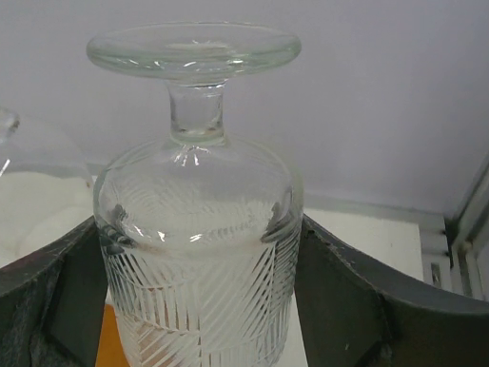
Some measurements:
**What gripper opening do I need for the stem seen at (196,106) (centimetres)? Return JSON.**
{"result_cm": 1.4}

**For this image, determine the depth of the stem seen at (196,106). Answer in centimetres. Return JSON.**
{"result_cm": 10.0}

